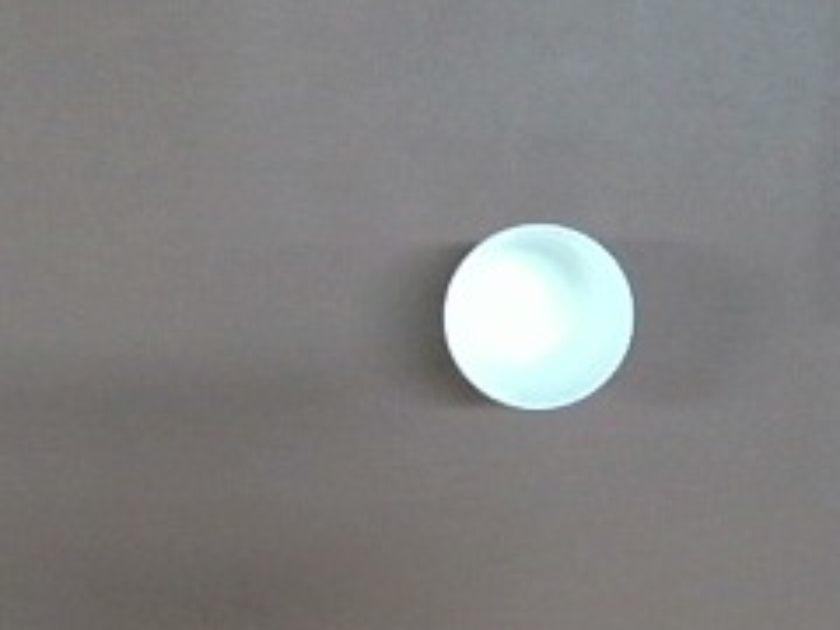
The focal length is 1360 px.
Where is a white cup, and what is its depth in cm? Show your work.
Position in the image: (533, 299)
Edges: (539, 225), (539, 407)
Apparent size = 407 − 225 = 182 px
Real size ≈ 7.6 cm
Distance = focal length × real size ÷ apparent size = 1360 × 7.6 ÷ 182 = 56.8 cm
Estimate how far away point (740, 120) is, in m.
0.612
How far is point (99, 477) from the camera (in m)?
0.667
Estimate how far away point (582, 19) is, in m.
0.609
